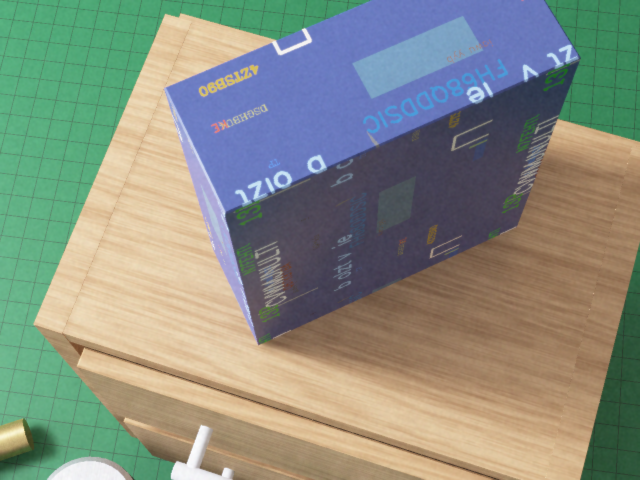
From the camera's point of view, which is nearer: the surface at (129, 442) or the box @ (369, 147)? box @ (369, 147)
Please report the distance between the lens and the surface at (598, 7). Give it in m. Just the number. 1.094
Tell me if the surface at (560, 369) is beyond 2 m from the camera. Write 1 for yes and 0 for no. 0
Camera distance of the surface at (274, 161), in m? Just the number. 0.478
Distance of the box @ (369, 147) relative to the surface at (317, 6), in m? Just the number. 0.646
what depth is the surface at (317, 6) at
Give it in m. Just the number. 1.100
